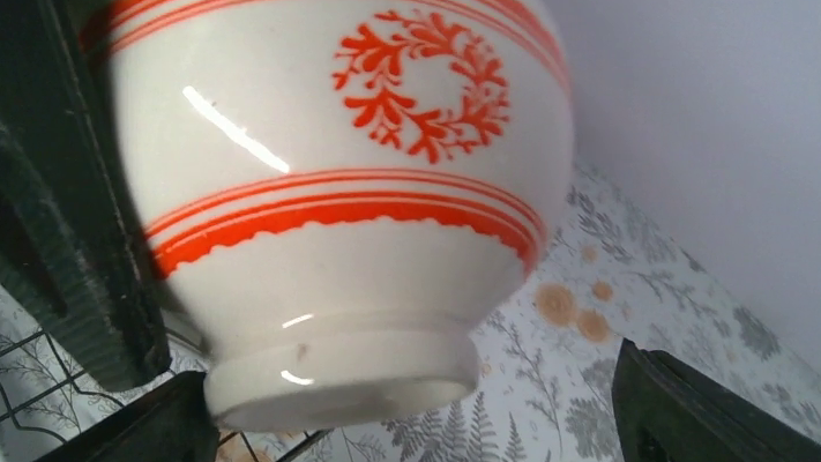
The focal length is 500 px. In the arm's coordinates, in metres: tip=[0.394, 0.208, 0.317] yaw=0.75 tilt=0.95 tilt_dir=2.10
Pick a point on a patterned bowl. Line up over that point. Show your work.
Patterned bowl: pixel (331, 76)
Going straight down, the gripper lands at: (414, 396)
Error right in the picture ≈ -0.025 m
Error up in the picture ≈ 0.035 m
Picture right, in the arm's axes = (cos(yaw), sin(yaw)) = (cos(0.75), sin(0.75)) = (0.732, 0.682)
Picture up, in the arm's axes = (-sin(yaw), cos(yaw)) = (-0.682, 0.732)
Move = error right × picture right + error up × picture up = -0.025 × (0.732, 0.682) + 0.035 × (-0.682, 0.732) = (-0.042, 0.009) m
Target = tip + move = (0.394, 0.208) + (-0.042, 0.009) = (0.352, 0.217) m
Distance to move = √((-0.042)² + 0.009²) = 0.043 m
Lined up to begin with (within 0.02 m)? 0.043 ≥ 0.02, so no
